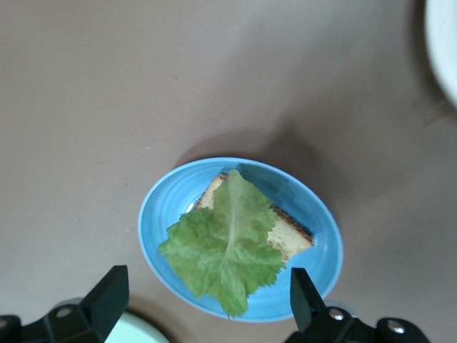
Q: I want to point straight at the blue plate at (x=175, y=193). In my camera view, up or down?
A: Up.
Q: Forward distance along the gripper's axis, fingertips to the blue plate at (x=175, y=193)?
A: 4.5 in.
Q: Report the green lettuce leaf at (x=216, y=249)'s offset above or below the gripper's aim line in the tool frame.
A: Down by 1.0 in.
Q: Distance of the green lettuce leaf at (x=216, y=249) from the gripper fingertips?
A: 3.9 in.
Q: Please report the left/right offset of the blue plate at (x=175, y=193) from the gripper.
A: Left by 1.7 in.
